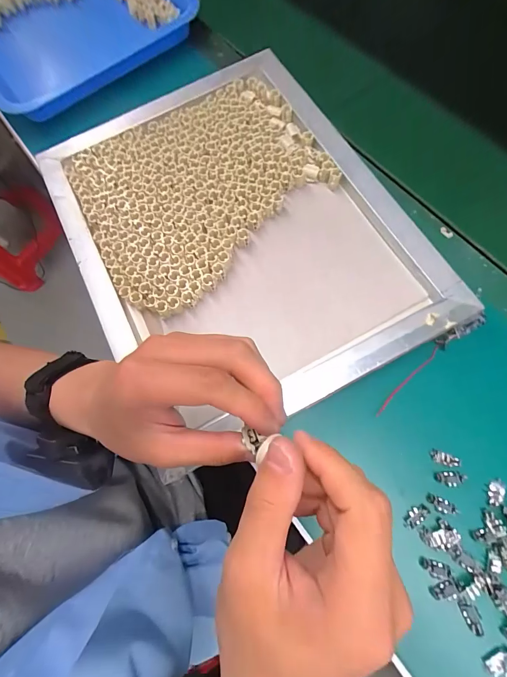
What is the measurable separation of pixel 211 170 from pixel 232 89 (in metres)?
0.147

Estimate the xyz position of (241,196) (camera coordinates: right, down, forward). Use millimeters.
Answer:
(-14, -175, 399)

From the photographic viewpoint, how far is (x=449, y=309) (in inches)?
13.15

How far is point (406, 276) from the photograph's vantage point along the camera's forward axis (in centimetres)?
36.7

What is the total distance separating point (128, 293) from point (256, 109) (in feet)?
1.013

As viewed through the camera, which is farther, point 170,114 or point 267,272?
point 170,114

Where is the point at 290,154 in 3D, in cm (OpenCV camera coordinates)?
(4.7, -23.3, 41.2)

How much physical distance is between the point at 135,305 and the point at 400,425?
312 mm

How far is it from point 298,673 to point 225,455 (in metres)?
0.092

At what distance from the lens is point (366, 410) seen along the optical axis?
12.68 inches

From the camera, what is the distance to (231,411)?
0.546 feet

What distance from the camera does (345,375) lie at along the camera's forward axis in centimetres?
32.6

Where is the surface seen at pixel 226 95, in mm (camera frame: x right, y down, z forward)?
(-38, -339, 453)

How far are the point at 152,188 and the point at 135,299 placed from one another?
0.154 metres

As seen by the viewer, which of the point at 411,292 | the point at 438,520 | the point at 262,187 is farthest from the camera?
the point at 262,187

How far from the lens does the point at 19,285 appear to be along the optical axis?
1.255 meters

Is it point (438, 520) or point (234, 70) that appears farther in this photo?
point (234, 70)

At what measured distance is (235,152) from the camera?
16.51 inches

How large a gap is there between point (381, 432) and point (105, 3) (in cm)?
84.6

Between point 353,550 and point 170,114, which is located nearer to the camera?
point 353,550

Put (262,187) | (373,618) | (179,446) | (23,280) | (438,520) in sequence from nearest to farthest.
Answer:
1. (373,618)
2. (179,446)
3. (438,520)
4. (262,187)
5. (23,280)

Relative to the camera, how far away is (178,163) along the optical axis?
0.423 meters

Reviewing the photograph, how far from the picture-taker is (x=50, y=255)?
122.6 cm
